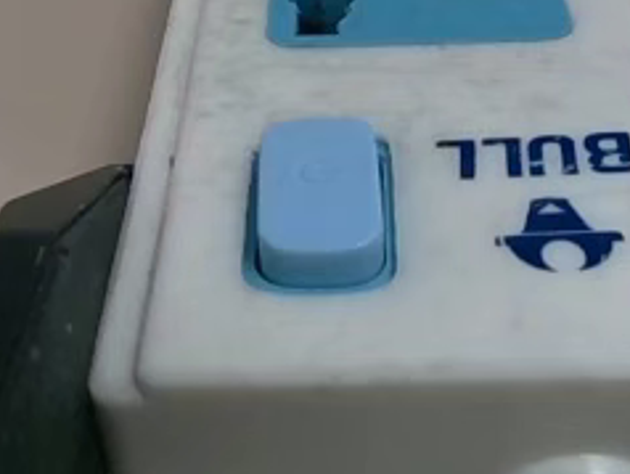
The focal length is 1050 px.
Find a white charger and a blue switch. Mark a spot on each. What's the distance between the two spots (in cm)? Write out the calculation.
White charger: at (451, 327), depth ≈ 8.0 cm
Blue switch: at (321, 234), depth ≈ 8.3 cm
Difference across the image ≈ 1.2 cm
Depth difference = 8.3 − 8.0 = 0.3 cm
Distance = √(difference across the image² + depth difference²) = √(1.2² + 0.3²) = 1.2 cm
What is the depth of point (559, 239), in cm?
8.6
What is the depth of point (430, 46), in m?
0.108
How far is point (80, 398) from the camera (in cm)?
7.8
